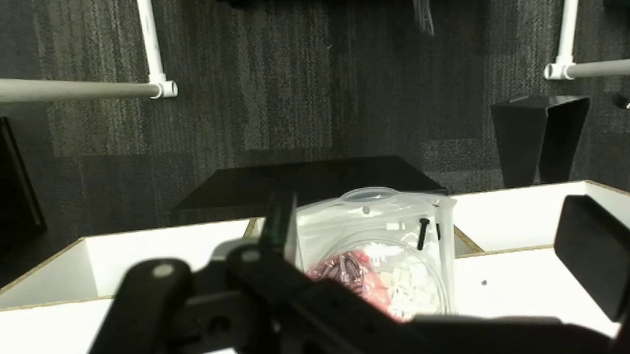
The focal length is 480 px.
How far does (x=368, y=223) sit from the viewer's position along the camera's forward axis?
48.1 cm

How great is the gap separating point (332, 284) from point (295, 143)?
1.226 meters

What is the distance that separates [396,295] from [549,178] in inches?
33.11

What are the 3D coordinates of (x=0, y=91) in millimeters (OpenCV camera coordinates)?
(-433, -118, 684)

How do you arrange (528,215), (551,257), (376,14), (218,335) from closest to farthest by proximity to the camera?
(218,335) < (551,257) < (528,215) < (376,14)

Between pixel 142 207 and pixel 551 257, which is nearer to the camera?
pixel 551 257

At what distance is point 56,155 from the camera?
51.69 inches

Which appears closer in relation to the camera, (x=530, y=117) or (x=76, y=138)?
(x=530, y=117)

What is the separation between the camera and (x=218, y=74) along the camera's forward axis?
128.2cm

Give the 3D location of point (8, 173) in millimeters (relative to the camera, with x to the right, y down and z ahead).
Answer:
(-783, -8, 1264)

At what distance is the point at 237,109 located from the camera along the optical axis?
4.258 ft

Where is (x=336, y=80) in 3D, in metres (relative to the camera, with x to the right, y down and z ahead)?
(0.056, -0.257, 1.288)

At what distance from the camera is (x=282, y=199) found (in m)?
0.146

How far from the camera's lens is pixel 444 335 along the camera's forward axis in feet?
0.287

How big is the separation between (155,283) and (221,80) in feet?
4.043

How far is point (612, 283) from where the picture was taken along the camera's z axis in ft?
0.414

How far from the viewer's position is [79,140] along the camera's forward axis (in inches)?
51.46

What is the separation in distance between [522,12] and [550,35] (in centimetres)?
10.1

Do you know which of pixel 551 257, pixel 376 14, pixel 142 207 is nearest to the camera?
pixel 551 257

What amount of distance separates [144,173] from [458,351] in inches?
52.53

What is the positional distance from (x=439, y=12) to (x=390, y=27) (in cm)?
13.2

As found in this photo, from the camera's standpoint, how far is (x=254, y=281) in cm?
10.5
